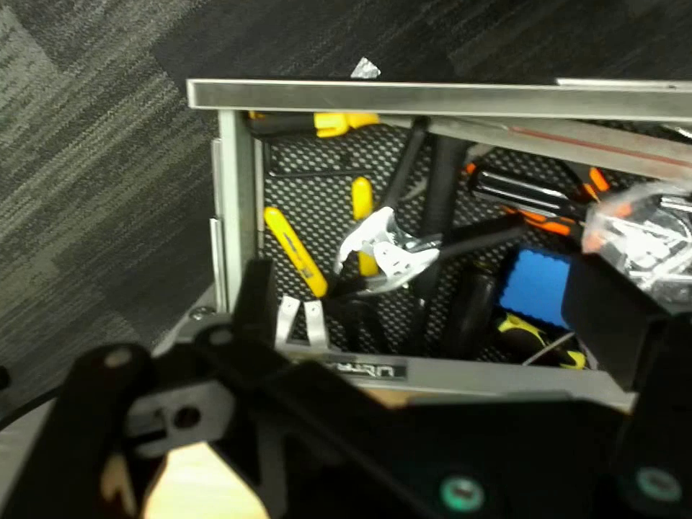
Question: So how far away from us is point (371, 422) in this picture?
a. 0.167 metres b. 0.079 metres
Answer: b

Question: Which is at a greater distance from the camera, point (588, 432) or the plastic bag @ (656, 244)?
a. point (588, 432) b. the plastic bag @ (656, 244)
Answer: b

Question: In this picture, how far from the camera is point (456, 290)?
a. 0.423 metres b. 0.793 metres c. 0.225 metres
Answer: a

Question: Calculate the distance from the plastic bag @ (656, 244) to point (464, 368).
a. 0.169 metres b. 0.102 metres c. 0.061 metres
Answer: a

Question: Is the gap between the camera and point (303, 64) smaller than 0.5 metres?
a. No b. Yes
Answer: a

